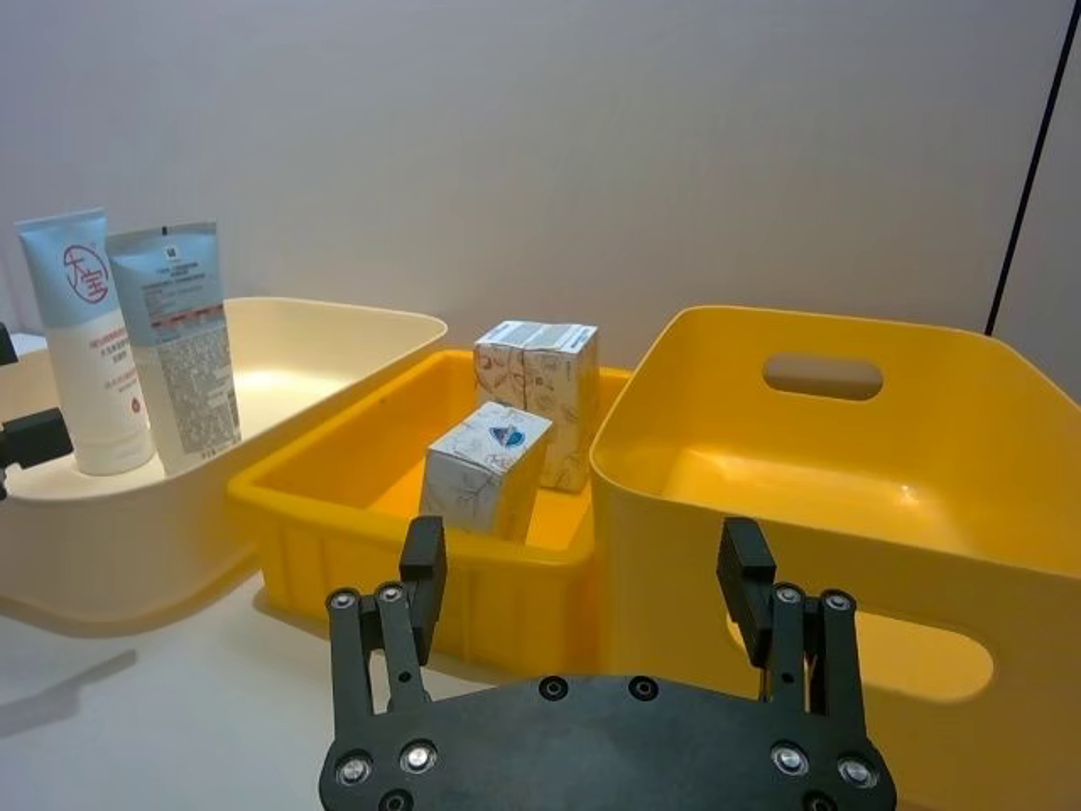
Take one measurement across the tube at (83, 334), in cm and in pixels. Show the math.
True size ≈ 17.4 cm
Edges: (59, 216), (112, 472)
Size in pixels = √((112 − 59)² + (472 − 216)²) = 261 px
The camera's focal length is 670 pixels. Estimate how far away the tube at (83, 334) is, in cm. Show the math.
Depth = focal length × true size / size in pixels = 670 × 17.4 / 261 = 44.7 cm
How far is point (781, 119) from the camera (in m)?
0.44
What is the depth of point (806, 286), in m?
0.47
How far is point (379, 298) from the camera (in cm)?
59.9
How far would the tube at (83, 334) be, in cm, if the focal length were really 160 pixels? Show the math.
Depth = focal length × true size / size in pixels = 160 × 17.4 / 261 = 10.7 cm
